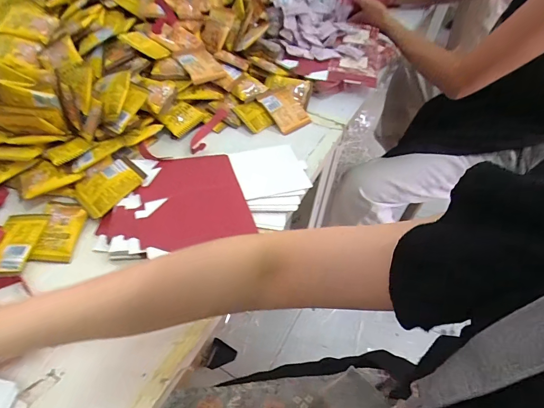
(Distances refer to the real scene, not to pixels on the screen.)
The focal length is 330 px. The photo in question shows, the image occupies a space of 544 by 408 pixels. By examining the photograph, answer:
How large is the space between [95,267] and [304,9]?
0.70m

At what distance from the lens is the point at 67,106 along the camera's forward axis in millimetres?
508

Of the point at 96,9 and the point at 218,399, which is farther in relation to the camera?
the point at 96,9

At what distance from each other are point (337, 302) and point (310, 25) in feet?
2.26

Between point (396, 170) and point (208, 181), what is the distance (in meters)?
0.54

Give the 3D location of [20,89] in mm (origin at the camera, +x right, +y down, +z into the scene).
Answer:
(-376, -171, 484)

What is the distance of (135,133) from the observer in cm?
53.4

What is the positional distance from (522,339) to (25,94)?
631 mm

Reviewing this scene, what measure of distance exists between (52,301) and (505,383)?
1.022ft

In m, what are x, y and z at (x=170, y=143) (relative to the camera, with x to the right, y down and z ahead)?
(-0.173, -0.103, 0.561)

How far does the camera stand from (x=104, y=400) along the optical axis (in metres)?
0.33

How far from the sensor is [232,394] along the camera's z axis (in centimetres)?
45.6

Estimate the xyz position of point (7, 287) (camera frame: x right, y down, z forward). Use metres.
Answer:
(-0.320, 0.101, 0.392)

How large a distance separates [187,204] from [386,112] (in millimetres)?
1068

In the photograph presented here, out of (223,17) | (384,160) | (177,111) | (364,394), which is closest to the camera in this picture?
(364,394)

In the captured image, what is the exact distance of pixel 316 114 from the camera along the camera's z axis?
0.64 metres

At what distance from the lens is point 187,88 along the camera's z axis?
59.4 cm

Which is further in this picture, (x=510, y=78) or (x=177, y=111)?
(x=510, y=78)

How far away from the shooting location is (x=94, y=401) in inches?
12.98

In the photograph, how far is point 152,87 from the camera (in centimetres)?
57.0

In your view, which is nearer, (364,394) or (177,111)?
(364,394)

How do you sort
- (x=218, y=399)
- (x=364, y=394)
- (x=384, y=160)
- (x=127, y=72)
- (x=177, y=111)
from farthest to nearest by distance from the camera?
(x=384, y=160), (x=177, y=111), (x=127, y=72), (x=218, y=399), (x=364, y=394)

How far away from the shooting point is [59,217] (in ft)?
1.47
